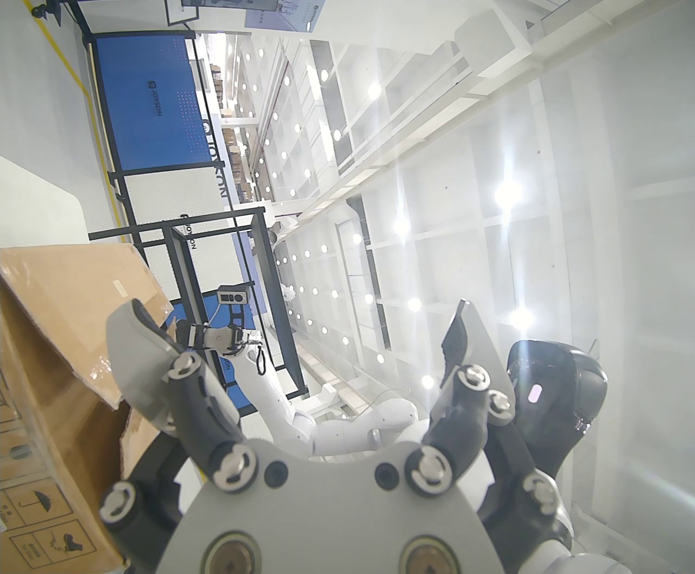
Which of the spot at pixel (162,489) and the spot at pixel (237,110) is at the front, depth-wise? the spot at pixel (162,489)
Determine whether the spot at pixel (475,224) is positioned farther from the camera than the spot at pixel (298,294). no
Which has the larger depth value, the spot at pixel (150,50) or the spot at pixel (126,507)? the spot at pixel (150,50)
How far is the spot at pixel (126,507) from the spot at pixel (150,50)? about 3.88 metres
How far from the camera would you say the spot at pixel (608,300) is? about 2.13 metres
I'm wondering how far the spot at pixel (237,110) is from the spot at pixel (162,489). about 6.74 metres
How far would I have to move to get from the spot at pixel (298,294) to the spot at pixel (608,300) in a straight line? about 5.90 metres
